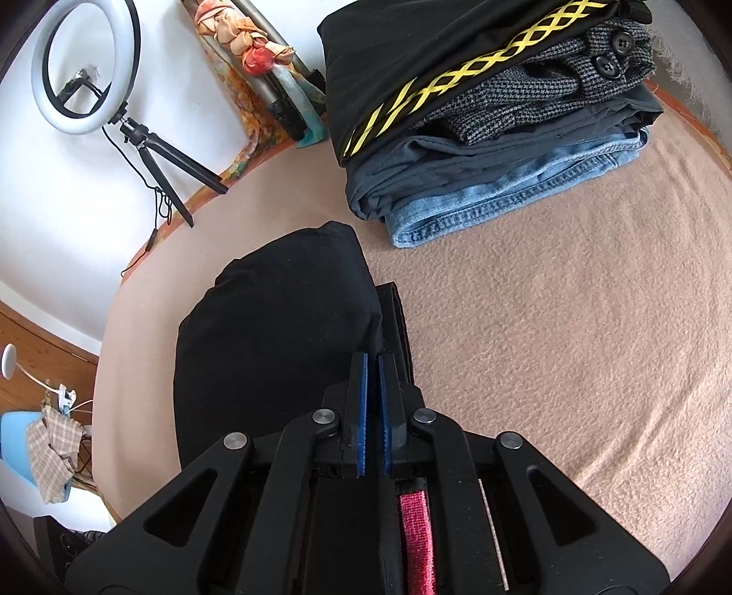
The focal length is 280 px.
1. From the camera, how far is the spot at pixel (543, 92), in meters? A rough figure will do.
0.10 m
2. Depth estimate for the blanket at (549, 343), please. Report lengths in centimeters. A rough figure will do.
12 cm
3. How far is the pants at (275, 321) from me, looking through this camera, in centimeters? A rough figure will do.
15 cm
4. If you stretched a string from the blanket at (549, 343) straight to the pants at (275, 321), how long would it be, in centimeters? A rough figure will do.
15 cm
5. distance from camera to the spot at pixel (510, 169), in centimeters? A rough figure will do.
14 cm
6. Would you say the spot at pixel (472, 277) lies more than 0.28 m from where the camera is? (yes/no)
No
